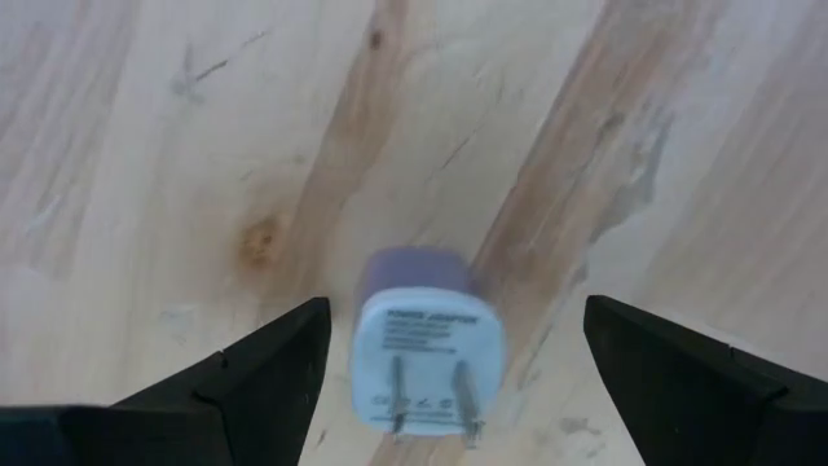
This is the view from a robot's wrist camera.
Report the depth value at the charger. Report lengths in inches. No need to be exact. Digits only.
3
